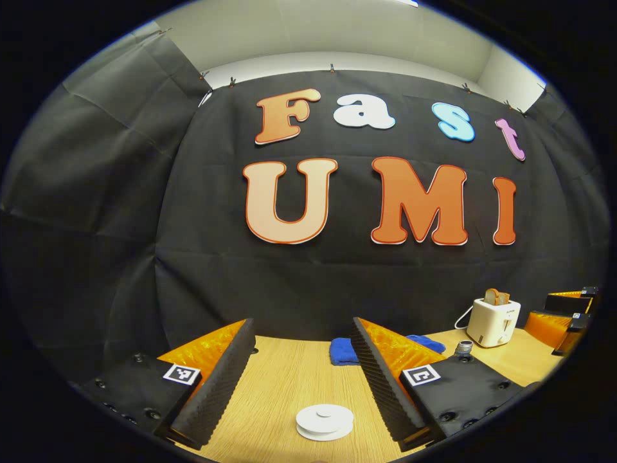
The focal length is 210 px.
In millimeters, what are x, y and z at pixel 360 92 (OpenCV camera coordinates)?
(231, -678, 669)

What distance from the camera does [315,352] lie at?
54.0cm

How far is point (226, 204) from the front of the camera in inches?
26.27

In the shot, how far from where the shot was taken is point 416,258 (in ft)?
1.920

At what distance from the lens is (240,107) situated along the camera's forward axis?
694 mm

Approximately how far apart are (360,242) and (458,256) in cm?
34.8

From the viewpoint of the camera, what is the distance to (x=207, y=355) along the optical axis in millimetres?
81

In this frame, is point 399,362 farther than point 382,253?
No

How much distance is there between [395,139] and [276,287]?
0.716 meters

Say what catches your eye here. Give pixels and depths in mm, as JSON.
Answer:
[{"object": "table", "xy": [287, 386], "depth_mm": 341}]

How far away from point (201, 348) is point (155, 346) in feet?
2.523

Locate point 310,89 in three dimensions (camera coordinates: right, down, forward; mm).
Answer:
(15, -709, 696)

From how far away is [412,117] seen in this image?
2.042ft

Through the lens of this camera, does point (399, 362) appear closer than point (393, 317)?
Yes

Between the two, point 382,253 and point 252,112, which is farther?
point 252,112

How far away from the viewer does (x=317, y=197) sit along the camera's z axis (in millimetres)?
652

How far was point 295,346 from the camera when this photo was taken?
1.910 feet

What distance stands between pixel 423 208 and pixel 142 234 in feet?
3.045
